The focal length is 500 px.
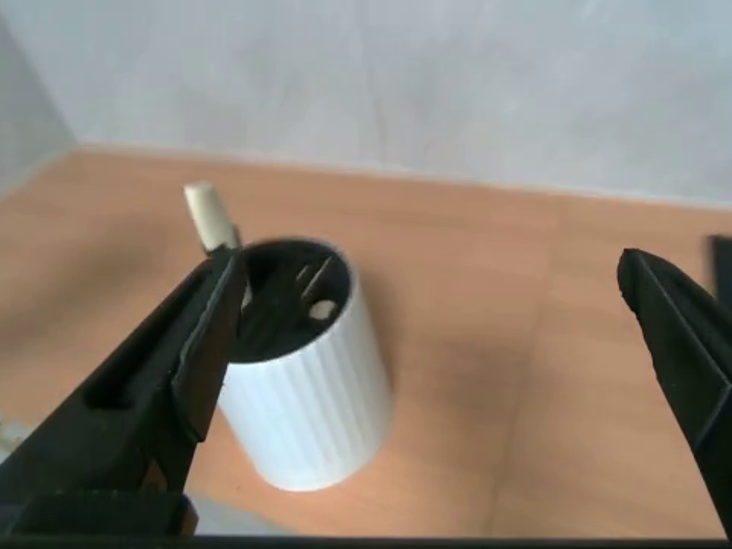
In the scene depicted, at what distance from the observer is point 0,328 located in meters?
0.807

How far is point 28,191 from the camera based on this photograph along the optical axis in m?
1.103

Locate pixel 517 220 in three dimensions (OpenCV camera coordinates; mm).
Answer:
(232, -82, 743)

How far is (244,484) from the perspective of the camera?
510 mm

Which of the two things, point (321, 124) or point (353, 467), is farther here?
point (321, 124)

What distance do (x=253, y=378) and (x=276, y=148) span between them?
672mm

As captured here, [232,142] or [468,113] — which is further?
[232,142]

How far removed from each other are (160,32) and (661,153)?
84.7 centimetres

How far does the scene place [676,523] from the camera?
0.407 meters

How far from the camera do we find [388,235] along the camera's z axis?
783 mm

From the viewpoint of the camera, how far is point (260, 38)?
81.3 centimetres

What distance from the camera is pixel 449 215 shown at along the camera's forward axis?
0.780 meters

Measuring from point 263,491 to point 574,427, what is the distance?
1.050 ft

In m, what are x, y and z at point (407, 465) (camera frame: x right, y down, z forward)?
(0.043, 0.192, 0.494)

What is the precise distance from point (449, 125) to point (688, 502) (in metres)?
0.575

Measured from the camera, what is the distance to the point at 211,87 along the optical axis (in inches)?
36.54

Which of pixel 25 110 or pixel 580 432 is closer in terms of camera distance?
pixel 580 432

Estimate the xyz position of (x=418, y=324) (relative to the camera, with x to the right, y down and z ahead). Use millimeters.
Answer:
(69, 65, 643)

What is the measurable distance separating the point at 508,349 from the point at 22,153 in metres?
1.084

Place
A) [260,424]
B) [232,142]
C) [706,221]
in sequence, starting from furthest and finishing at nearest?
[232,142] → [706,221] → [260,424]

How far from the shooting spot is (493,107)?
0.710 metres

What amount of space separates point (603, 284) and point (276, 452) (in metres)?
0.459

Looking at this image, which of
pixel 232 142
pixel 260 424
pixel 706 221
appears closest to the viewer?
pixel 260 424
